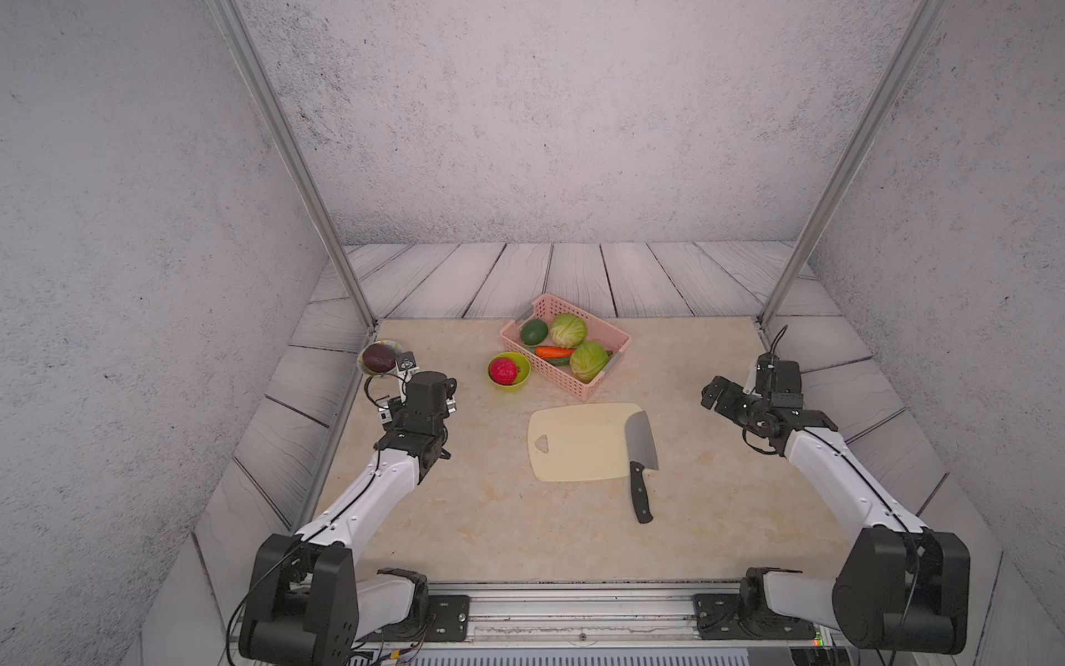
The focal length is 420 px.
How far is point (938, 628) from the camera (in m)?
0.409
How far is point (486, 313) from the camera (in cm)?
125.9
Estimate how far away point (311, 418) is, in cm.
97.5
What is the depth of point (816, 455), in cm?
54.4
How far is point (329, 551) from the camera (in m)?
0.424
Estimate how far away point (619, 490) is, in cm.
90.0
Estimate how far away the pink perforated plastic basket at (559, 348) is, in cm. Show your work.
Physical size ≈ 24.3 cm
Edges: (539, 386), (579, 309)
Apparent size = sqrt((579 - 539)^2 + (386 - 309)^2) = 87 px
Depth = focal length * physical size / apparent size = 420 * 24.3 / 87 = 117.3 cm
